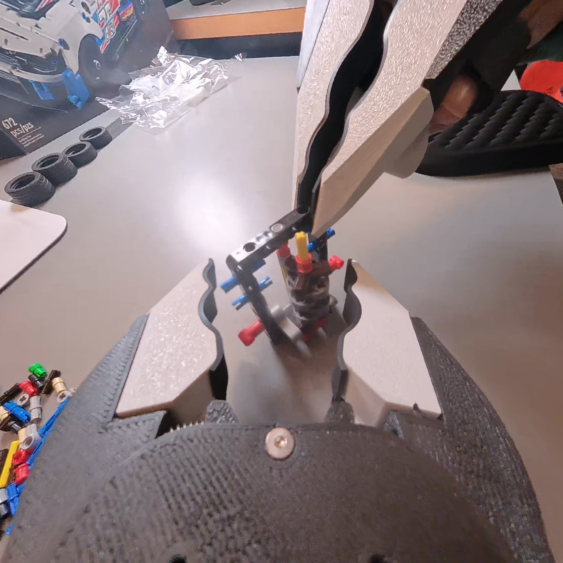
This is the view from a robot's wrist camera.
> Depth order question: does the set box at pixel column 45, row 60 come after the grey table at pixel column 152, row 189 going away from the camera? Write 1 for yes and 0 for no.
1
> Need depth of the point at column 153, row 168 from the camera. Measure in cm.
32.0 centimeters
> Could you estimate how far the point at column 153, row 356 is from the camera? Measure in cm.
7.3 centimeters
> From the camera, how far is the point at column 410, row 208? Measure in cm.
22.6 centimeters
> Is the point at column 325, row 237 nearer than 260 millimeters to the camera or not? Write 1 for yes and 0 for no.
1
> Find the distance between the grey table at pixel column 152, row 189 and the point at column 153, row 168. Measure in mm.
49 millimeters
